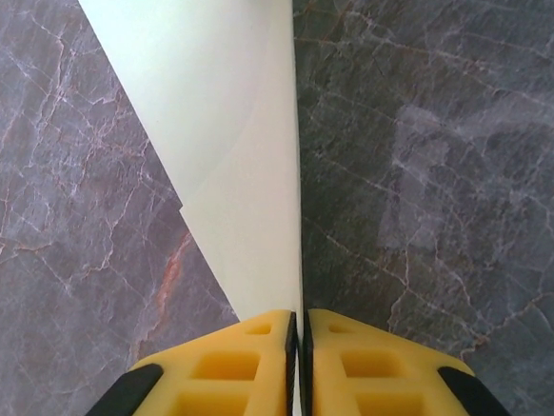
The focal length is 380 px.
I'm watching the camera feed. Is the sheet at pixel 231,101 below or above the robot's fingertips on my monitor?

above

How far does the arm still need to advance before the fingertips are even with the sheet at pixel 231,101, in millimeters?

45 mm

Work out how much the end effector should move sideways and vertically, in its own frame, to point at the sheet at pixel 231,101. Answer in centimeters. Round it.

2 cm left and 5 cm up

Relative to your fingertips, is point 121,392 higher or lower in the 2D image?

lower

